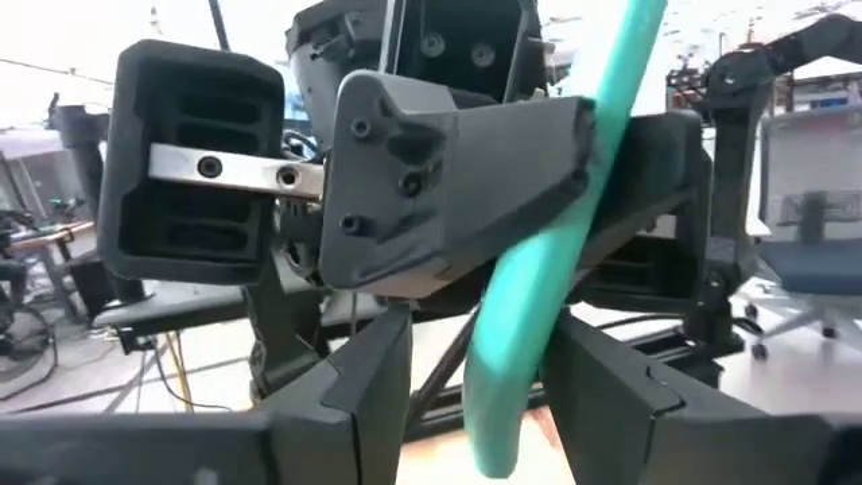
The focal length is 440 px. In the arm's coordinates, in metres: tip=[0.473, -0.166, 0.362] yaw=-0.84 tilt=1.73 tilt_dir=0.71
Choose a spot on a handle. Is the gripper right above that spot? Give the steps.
Handle: at (540, 270)
Spot straight below the gripper: (475, 322)
Error right in the picture ≈ 0.012 m
Error up in the picture ≈ -0.028 m (measured parallel to the ground, though from here the point appears above the landing spot)
Picture right, in the arm's axes = (cos(yaw), sin(yaw)) = (cos(-0.84), sin(-0.84)) = (0.667, -0.745)
Picture up, in the arm's axes = (-sin(yaw), cos(yaw)) = (0.745, 0.667)
Move = error right * picture right + error up * picture up = 0.012 * (0.667, -0.745) + (-0.028) * (0.745, 0.667) = (-0.013, -0.028) m
New position = tip + move = (0.473, -0.166) + (-0.013, -0.028) = (0.460, -0.194) m
Distance to move = sqrt((-0.013)^2 + (-0.028)^2) = 0.031 m
Lined up (within 0.02 m)? 0.031 >= 0.02, so no
